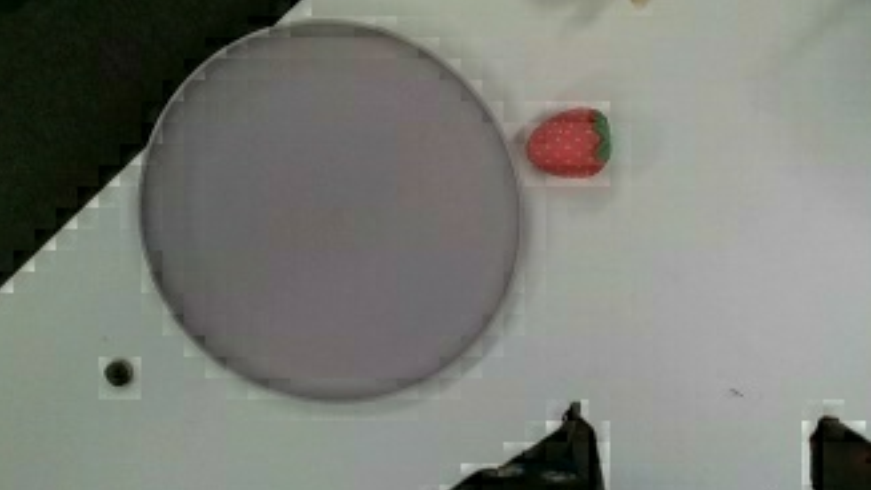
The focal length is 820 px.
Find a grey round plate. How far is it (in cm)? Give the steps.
Pixel: (328, 206)
Opposite edges: (139, 210), (520, 210)
Size in pixels = 520 - 139 = 381 px
Physical size ≈ 23.3 cm
Depth = focal length × physical size / size in pixels = 820 × 23.3 / 381 = 50.1 cm
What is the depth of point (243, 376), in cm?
51.4
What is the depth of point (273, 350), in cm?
51.1
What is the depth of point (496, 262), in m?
0.512
